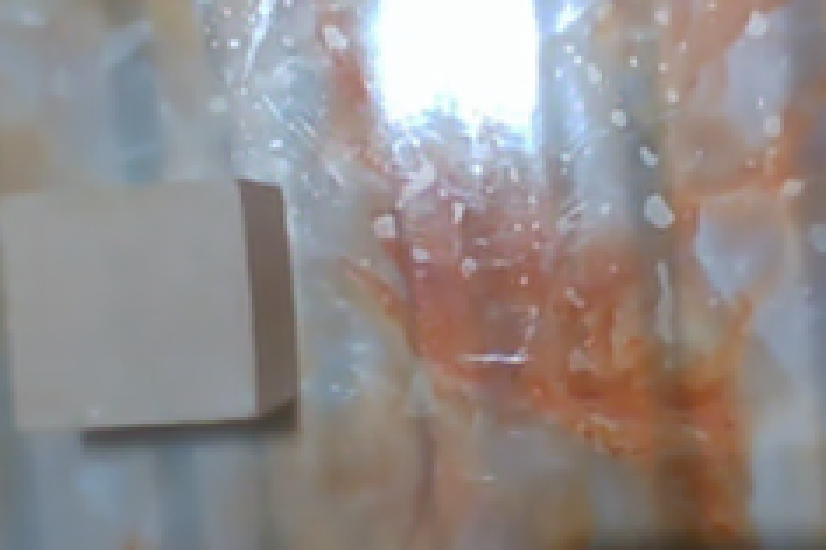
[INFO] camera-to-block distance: 14.6 inches
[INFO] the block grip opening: 2.9 inches
